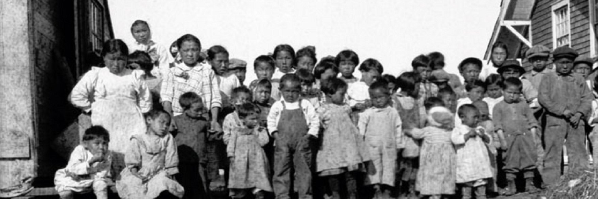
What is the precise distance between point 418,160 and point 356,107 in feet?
3.04

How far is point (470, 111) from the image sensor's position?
9.62 metres

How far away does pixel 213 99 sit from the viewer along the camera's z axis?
982cm

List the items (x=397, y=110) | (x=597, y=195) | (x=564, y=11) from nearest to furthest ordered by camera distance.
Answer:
1. (x=597, y=195)
2. (x=397, y=110)
3. (x=564, y=11)

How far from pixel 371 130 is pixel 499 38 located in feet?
55.5

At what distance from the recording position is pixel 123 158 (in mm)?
8969

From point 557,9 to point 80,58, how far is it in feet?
44.4

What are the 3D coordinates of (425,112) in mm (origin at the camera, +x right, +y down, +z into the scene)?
(1473, 151, 10375)

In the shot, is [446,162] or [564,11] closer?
[446,162]

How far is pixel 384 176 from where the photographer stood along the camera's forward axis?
31.9 ft

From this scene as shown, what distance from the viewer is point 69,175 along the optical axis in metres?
8.31

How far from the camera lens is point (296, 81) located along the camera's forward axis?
935 centimetres

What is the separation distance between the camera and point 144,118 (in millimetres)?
9164

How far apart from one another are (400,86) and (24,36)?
432 centimetres

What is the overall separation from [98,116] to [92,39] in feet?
22.3

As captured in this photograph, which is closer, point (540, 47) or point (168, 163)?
point (168, 163)

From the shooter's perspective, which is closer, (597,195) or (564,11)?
(597,195)

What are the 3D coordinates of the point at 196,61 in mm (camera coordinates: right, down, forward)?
(-1143, -428, 9867)

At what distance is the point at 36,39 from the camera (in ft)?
31.4

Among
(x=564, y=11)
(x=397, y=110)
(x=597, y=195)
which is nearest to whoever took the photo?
(x=597, y=195)

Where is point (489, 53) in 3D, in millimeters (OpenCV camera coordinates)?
(5657, -1374, 26328)

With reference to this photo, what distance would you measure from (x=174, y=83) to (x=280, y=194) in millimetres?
1717

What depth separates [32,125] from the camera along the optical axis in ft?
29.8
